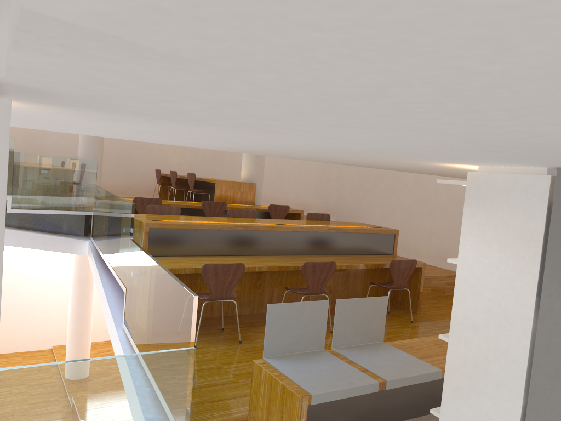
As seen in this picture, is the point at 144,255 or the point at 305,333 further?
the point at 144,255

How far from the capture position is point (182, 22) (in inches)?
15.9

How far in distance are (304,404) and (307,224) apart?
3310 millimetres

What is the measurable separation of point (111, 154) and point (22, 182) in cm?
424

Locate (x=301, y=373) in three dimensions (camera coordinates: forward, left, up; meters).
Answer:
(2.75, -0.12, -0.92)

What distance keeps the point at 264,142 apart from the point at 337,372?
1.63m

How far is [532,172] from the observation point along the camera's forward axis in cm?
177

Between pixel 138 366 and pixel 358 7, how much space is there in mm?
2412

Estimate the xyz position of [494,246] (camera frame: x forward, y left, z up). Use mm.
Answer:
(1864, -821, -138)

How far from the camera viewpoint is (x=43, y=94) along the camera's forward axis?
0.94 meters

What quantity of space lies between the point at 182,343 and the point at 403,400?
180 centimetres

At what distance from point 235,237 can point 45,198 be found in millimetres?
3415

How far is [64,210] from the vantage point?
6941 mm

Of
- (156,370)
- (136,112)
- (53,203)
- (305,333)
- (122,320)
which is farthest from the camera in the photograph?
(53,203)

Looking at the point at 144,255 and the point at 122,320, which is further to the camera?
the point at 122,320

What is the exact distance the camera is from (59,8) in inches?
15.6

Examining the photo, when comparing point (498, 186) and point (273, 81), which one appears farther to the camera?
point (498, 186)

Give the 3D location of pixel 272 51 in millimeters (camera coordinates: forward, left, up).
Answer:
(471, 8, 154)

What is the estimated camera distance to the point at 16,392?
2155 mm

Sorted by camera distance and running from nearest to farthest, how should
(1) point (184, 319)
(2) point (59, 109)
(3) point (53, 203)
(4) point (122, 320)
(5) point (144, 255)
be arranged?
(2) point (59, 109), (1) point (184, 319), (5) point (144, 255), (4) point (122, 320), (3) point (53, 203)

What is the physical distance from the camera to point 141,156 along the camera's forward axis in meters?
11.1

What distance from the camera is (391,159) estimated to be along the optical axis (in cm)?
206

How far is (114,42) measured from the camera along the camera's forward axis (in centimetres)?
49
